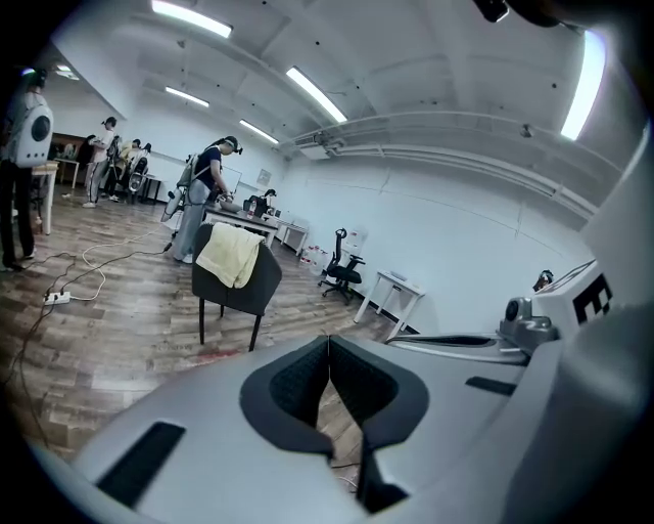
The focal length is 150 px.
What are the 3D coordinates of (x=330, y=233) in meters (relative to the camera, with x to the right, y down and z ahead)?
(0.084, -0.610, 3.459)

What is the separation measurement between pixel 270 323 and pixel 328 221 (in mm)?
2781

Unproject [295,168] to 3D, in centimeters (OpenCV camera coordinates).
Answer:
(-109.0, -325.1, 490.4)

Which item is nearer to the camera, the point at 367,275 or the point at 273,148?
the point at 367,275

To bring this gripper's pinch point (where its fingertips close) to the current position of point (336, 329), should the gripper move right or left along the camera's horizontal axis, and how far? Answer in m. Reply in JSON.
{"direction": "right", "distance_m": 0.097}

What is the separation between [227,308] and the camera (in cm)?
117.3

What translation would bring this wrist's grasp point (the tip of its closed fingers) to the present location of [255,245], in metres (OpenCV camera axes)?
(-0.258, -0.109, 0.406)

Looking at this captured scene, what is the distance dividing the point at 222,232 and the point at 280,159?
5985 millimetres

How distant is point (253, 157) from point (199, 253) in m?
5.49

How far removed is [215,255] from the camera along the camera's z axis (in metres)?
0.48

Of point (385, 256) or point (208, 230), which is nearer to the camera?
point (208, 230)

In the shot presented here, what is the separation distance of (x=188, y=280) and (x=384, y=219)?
299.4 cm

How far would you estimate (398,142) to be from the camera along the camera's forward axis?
2.47 meters

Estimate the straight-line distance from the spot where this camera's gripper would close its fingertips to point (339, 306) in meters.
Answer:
2.13

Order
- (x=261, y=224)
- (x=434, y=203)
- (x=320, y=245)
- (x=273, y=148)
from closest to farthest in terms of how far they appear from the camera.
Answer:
(x=261, y=224), (x=434, y=203), (x=320, y=245), (x=273, y=148)

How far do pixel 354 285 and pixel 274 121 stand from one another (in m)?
4.79

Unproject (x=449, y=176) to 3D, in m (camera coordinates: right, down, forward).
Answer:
(2.050, -1.415, 2.001)

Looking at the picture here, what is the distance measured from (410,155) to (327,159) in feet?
8.58

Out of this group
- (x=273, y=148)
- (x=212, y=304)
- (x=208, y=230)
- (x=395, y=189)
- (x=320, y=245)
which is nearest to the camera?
(x=208, y=230)

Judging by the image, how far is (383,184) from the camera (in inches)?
109.12

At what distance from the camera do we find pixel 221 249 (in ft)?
1.58

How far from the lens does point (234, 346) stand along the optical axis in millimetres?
871

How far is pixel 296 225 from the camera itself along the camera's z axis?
3797mm

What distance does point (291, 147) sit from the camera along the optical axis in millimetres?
4490

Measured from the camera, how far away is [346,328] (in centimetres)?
165.7

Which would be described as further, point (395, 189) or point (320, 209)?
point (320, 209)

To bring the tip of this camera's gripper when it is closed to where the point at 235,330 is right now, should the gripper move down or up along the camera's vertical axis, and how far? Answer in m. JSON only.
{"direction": "down", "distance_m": 0.469}
